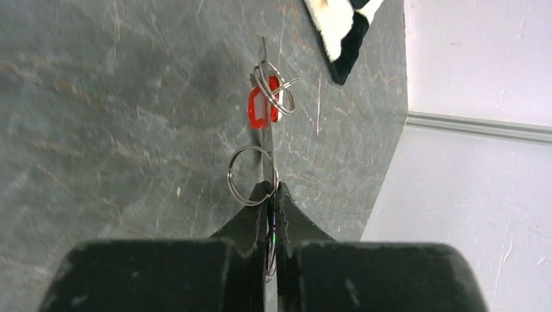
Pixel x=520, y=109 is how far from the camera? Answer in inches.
22.7
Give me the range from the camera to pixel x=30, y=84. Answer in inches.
4.5
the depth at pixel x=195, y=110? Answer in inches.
7.1
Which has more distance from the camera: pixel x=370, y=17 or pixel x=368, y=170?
pixel x=368, y=170
